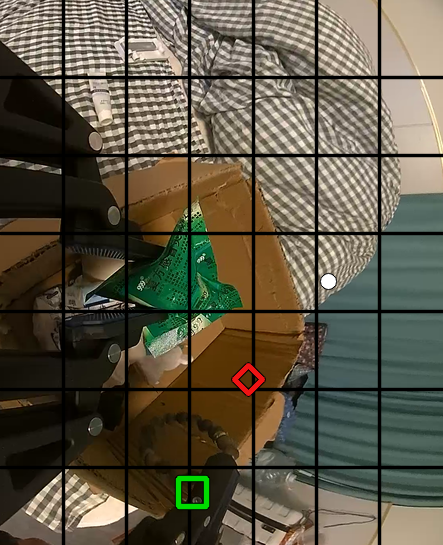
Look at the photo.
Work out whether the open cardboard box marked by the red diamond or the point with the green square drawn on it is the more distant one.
The open cardboard box marked by the red diamond
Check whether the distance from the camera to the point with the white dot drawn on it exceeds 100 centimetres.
No
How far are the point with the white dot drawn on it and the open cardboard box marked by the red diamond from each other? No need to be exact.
29 centimetres
